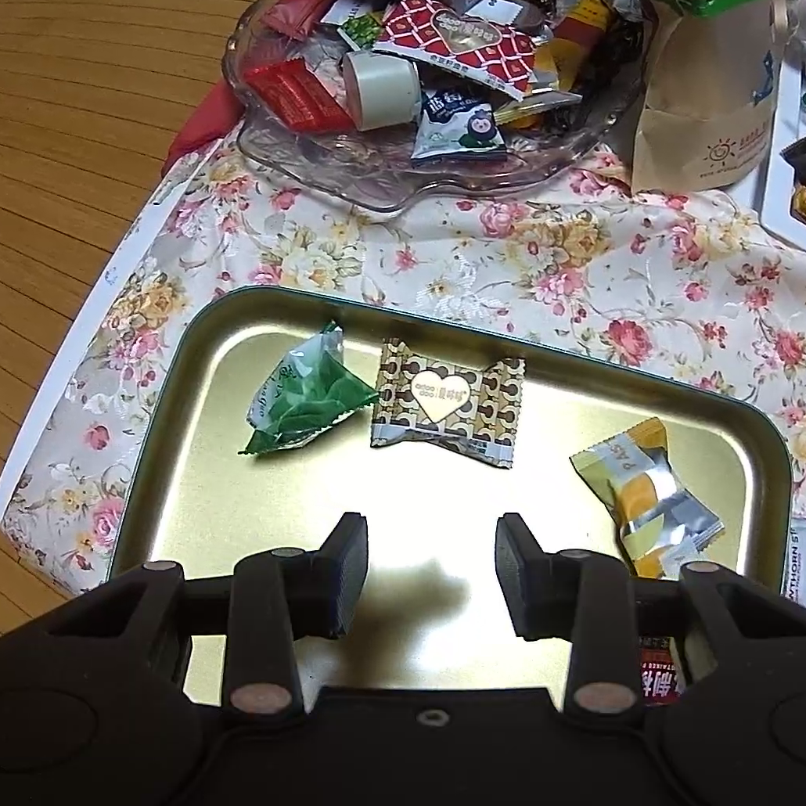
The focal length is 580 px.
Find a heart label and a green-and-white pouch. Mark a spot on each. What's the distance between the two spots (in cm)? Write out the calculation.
Heart label: pixel (447, 401), depth ≈ 26.4 cm
Green-and-white pouch: pixel (305, 401), depth ≈ 24.8 cm
Gap in the image plane ≈ 6.2 cm
Depth gap = 26.4 - 24.8 = 1.6 cm
Total distance = √(gap in the image plane² + depth gap²) = √(6.2² + 1.6²) = 6.4 cm
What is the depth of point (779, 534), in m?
0.247
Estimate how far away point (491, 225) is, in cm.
28.8
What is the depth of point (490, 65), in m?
0.276
